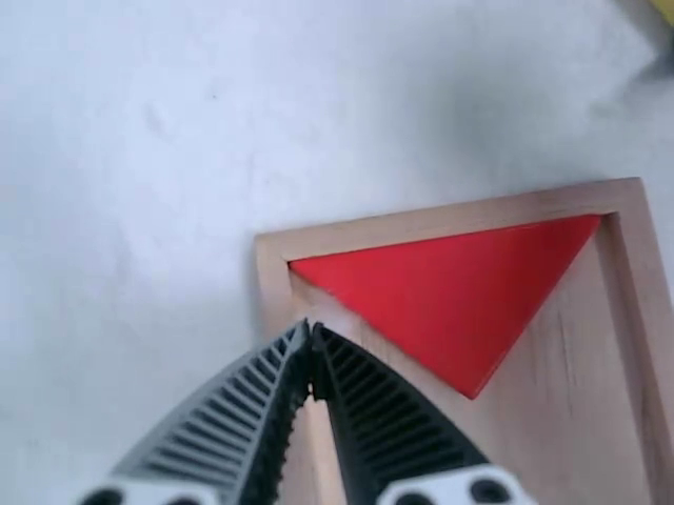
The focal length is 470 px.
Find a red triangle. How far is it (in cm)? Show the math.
Position in the image: (454, 295)
Edges: (444, 237), (469, 398)
Apparent span = sqrt((469 - 444)^2 + (398 - 237)^2) = 163 px
Real span: about 4.9 cm
Depth = focal length * real span / apparent span = 470 * 4.9 / 163 = 14.1 cm
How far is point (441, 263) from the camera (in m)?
0.147
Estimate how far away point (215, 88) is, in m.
0.164
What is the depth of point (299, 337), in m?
0.121
